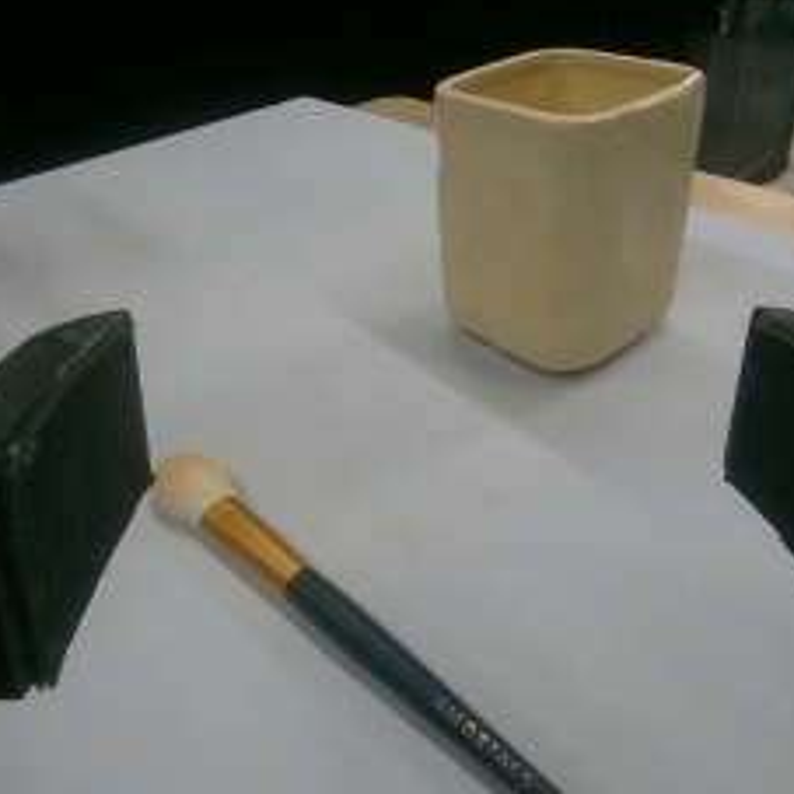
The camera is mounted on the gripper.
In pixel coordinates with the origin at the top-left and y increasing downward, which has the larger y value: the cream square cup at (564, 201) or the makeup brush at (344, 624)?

the makeup brush

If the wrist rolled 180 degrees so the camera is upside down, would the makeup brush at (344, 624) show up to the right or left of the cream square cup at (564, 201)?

right

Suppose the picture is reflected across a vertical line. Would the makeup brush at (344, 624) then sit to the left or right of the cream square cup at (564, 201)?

right

